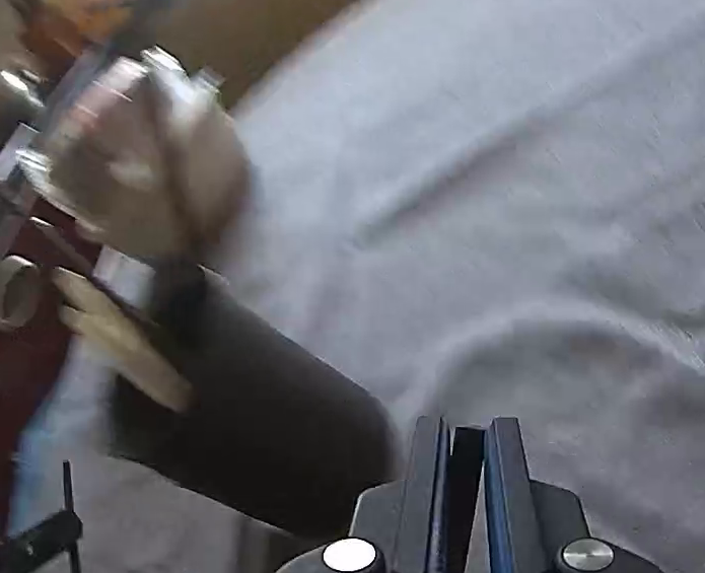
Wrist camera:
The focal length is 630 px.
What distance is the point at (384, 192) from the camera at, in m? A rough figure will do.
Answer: Roughly 0.39 m.
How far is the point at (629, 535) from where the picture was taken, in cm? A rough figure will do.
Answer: 18 cm from the camera.
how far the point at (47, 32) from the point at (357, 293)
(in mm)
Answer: Around 1591 mm.
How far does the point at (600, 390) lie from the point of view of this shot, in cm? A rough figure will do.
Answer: The camera is 21 cm from the point at (600, 390).
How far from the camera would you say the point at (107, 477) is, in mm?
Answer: The camera is 442 mm from the point at (107, 477).
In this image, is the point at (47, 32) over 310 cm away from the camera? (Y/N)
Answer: N
